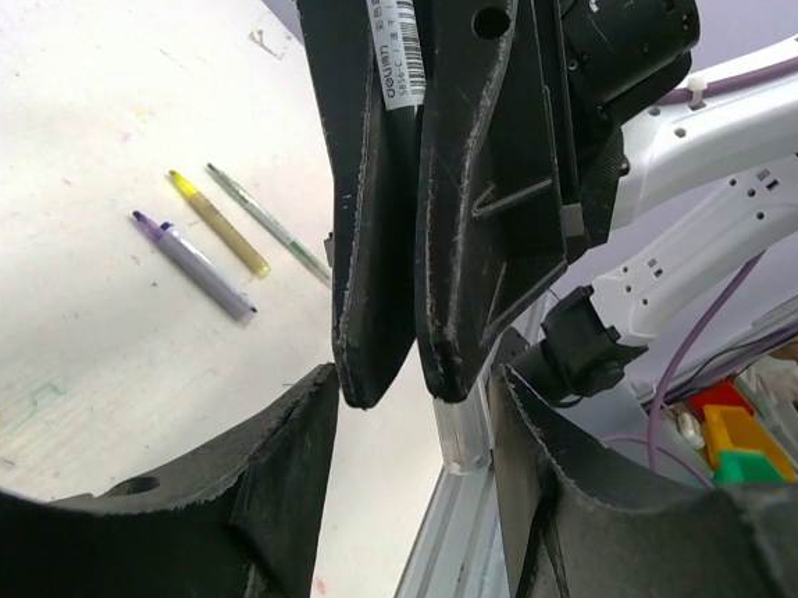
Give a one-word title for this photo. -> Robotics
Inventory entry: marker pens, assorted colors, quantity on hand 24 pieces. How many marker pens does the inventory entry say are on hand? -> The entry says there are 24 pieces on hand.
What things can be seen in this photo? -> There are black gripper fingers, white robot arm parts, pens and markers on a pale table, a printed barcode label, purple cables and some colorful bins.
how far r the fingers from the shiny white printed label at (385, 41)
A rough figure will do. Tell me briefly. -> Right now, the shiny white printed label at (385, 41) is 0.08 metres from the gripper tips.
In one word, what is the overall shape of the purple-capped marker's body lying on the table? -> Cylindrical
